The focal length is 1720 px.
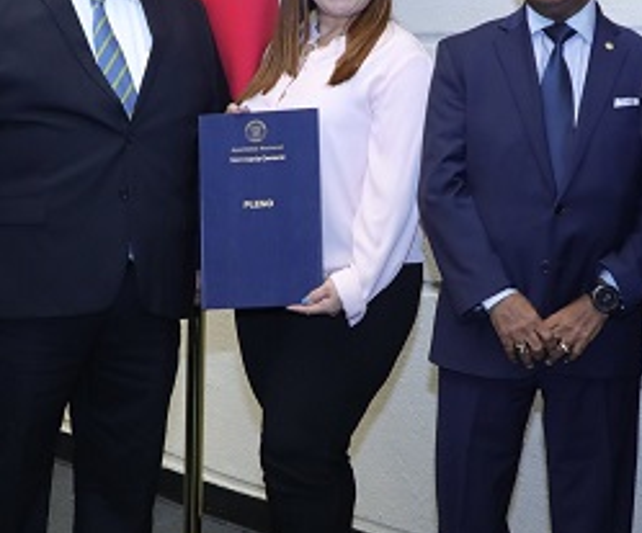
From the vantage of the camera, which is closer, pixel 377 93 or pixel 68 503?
pixel 377 93

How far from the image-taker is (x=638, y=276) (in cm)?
274

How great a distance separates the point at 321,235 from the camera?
2903mm

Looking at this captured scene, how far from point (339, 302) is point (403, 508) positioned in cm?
118

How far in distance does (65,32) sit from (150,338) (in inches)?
22.0

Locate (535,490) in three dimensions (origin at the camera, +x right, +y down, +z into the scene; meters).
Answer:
(0.45, 0.47, 3.66)

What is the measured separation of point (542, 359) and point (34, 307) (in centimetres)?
85

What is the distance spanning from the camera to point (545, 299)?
2.78m

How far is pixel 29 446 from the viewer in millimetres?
2992

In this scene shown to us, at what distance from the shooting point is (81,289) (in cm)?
289

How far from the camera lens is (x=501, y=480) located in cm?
290

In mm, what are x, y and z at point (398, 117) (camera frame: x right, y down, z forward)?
(129, -251, 2897)

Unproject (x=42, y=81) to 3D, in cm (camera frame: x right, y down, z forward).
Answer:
(-46, -31, 285)

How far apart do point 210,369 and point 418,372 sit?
0.82 meters

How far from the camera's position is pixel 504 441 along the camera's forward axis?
2891mm

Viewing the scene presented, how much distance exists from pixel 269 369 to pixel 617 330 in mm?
613

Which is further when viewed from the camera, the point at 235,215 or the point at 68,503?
the point at 68,503

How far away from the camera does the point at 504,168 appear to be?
2.80 meters

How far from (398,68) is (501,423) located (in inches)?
24.5

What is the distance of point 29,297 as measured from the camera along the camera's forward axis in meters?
2.88

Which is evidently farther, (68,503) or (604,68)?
(68,503)
